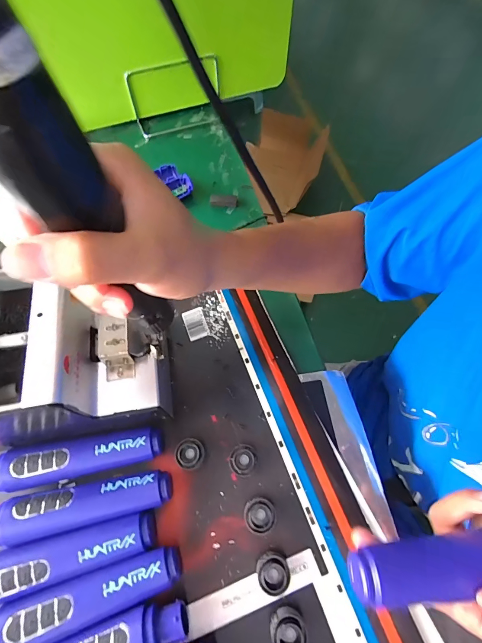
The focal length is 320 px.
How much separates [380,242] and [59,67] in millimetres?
522

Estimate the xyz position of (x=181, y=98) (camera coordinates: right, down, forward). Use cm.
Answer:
(-9.9, -37.1, 54.2)

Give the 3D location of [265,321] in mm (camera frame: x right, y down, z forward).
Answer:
(30, 0, 400)

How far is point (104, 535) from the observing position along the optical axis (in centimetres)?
28.9

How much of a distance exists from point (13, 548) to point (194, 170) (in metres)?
0.519

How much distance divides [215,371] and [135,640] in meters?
0.237

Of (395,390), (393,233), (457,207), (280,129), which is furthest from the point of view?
(280,129)

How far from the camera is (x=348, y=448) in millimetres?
345

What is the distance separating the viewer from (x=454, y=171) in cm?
26.2

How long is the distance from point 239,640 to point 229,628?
0.012 meters

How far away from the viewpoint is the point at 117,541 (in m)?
0.285

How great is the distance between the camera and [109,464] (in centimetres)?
31.5

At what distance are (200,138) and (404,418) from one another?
53.3 cm

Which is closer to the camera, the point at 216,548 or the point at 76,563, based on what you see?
the point at 76,563

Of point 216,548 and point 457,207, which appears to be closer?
point 457,207

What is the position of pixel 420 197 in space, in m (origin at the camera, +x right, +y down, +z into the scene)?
(0.156, -0.108, 0.282)

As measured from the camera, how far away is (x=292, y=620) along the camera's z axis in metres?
0.267

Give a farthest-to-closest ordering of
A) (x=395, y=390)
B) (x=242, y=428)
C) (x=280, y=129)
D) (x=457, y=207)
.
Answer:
1. (x=280, y=129)
2. (x=395, y=390)
3. (x=242, y=428)
4. (x=457, y=207)

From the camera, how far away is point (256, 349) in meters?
0.385

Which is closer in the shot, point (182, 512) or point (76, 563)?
point (76, 563)

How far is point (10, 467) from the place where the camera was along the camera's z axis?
30.5cm

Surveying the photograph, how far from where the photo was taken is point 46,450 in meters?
0.311

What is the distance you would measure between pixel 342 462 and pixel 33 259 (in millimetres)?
328
